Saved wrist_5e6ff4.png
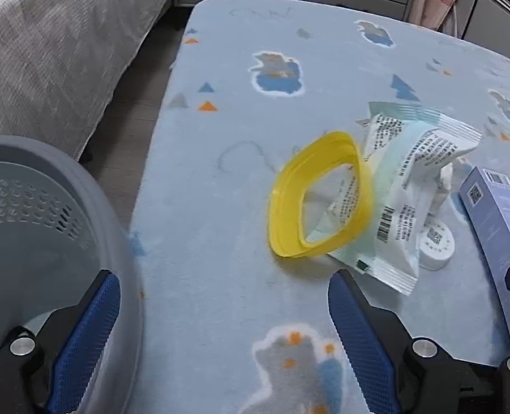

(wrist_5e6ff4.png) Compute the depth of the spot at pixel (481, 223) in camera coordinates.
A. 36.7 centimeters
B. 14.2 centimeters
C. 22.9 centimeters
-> C.
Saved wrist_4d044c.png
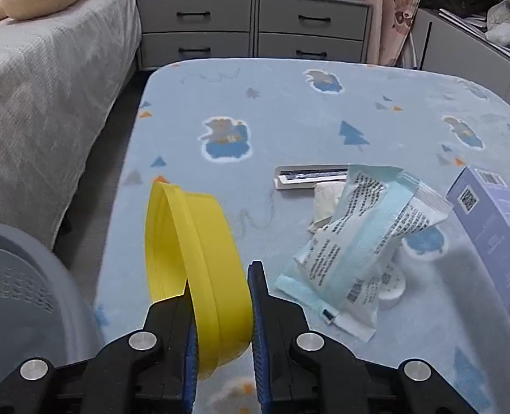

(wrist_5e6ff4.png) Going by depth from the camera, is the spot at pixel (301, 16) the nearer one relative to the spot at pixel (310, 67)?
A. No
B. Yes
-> A.
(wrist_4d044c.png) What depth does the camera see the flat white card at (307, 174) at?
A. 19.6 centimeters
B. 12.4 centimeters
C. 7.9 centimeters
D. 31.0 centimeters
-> D.
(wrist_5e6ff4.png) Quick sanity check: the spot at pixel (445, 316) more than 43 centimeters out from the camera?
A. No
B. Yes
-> A.
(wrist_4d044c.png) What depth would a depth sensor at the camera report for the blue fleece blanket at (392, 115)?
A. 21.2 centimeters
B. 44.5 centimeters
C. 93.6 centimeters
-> B.
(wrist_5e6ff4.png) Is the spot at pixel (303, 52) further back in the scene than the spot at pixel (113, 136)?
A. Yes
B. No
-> B.
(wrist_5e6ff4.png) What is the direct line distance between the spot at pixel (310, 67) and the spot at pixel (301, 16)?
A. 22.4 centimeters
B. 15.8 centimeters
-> B.
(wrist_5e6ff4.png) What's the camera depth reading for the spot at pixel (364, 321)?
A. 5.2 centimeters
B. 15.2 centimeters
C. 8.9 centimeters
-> C.
